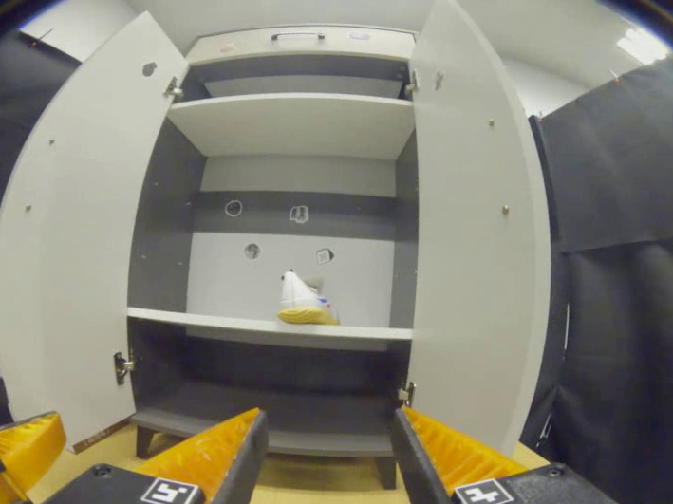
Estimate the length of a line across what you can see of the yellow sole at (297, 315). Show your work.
Actual size ~ 7.4 cm
Opposite edges: (277, 315), (330, 315)
Size in pixels = 330 - 277 = 53 px
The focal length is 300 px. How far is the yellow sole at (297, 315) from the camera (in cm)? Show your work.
Depth = focal length * actual size / size in pixels = 300 * 7.4 / 53 = 41.9 cm
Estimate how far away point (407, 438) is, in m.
0.115
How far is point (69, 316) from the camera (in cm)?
29.6
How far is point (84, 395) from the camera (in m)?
0.306
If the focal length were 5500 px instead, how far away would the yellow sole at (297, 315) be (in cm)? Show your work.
Depth = focal length * actual size / size in pixels = 5500 * 7.4 / 53 = 767.9 cm
